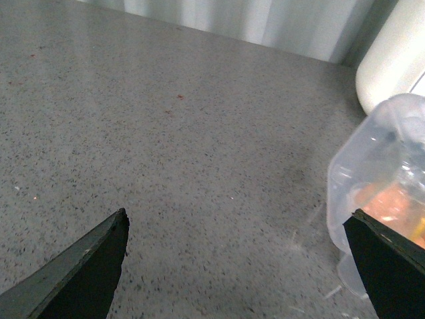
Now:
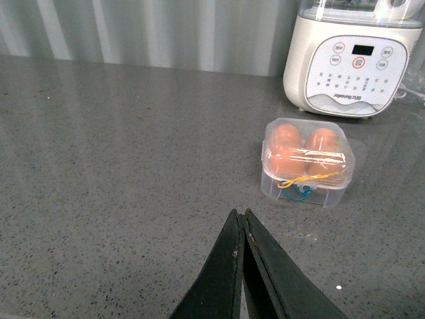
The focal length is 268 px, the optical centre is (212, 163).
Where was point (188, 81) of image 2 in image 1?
[228, 56]
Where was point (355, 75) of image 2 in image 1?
out of view
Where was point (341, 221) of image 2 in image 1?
out of view
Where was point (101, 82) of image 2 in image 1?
[119, 43]
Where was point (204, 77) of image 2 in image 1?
[248, 54]
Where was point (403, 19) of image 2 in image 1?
out of view
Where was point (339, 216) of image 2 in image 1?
out of view
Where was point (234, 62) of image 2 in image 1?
[288, 38]
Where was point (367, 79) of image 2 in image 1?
out of view
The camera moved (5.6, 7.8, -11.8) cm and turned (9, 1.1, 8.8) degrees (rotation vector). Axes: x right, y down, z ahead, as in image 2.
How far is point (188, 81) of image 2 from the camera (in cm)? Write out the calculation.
In image 1: (228, 56)
Lens distortion: small
Without the rotation = (228, 56) rotated by (-9, -1.1, -8.8) degrees = (210, 101)
Disparity in x = 210 - 188 = 22 px
Pixels from centre = 210 - 212 = -2 px
Depth = (focal length * move right - pixels from centre * move ahead) / disparity = (268 * 5.6 - (-2) * (-11.8)) / 22 = (1500.8 - 23.6) / 22 = 1477.2 / 22 = 67.1 cm
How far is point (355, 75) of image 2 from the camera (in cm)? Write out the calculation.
In image 1: out of view, so can't triangulate
Depth by eye ~ 44.7 cm
